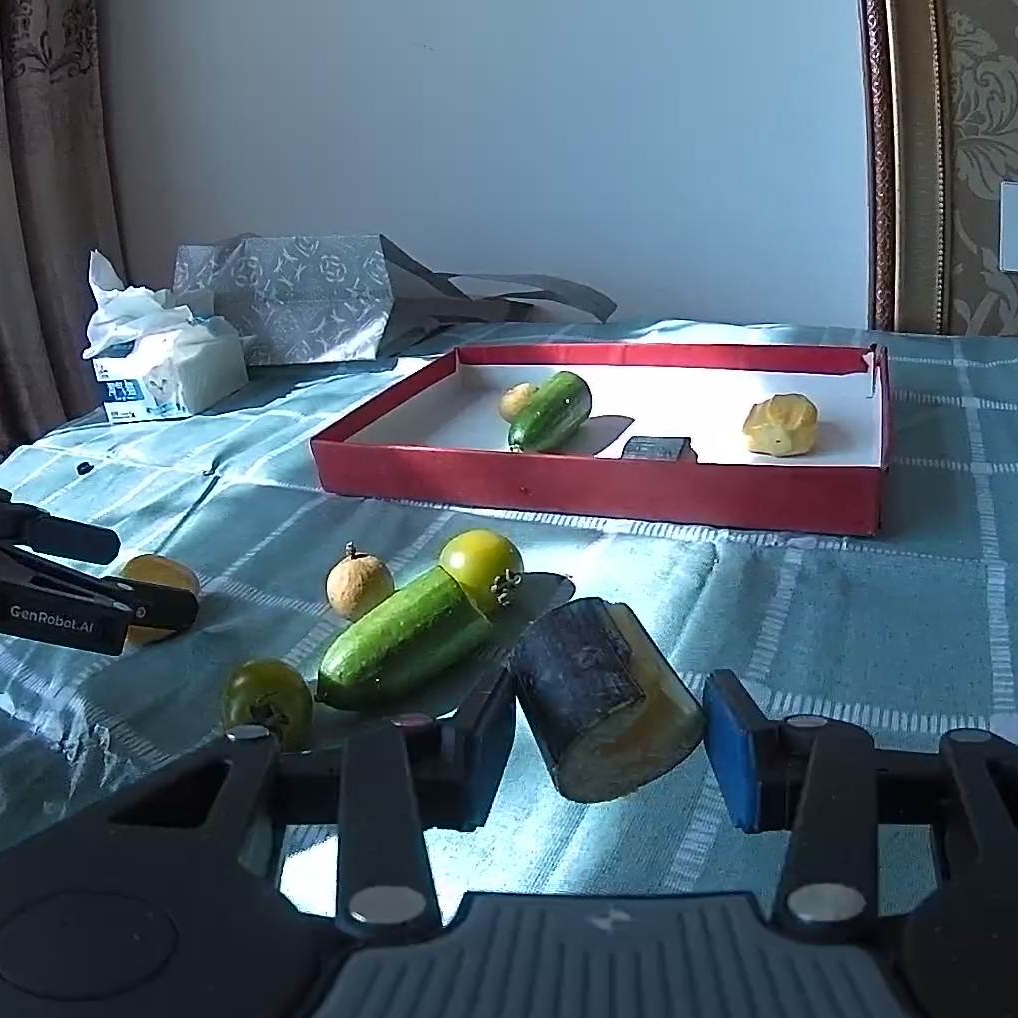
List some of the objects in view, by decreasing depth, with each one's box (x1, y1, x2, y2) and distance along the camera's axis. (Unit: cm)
1. gray patterned bag: [173, 234, 616, 366]; 66.2 cm
2. white tissue pack: [83, 251, 247, 423]; 57.5 cm
3. green cucumber: [508, 371, 592, 452]; 43.6 cm
4. red and white box: [311, 344, 891, 536]; 35.9 cm
5. small dark box: [621, 436, 696, 461]; 35.4 cm
6. green tomato: [439, 529, 524, 617]; 29.3 cm
7. green cucumber: [315, 565, 491, 711]; 26.1 cm
8. green tomato: [222, 659, 314, 751]; 22.6 cm

